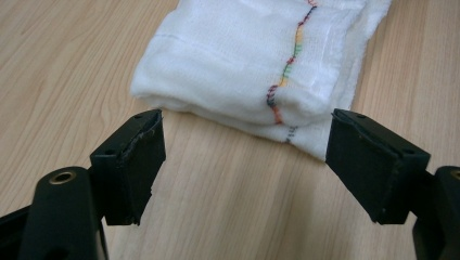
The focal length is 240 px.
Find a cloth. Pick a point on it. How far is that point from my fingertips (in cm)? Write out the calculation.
Where the fingertips would meet: at (240, 119), depth ≈ 10.8 cm
Cloth: at (250, 63), depth ≈ 13.6 cm
Forward = object depth - fingertip depth = 13.6 - 10.8 = 2.8 cm
Right of the fingertips ≈ 0.7 cm
Down from the fingertips ≈ -3.4 cm
Distance = √(forward² + right² + down²) = √(2.8² + 0.7² + (-3.4)²) = 4.5 cm
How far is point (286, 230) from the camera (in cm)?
12.7
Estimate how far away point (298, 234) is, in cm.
12.6
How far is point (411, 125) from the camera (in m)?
0.137
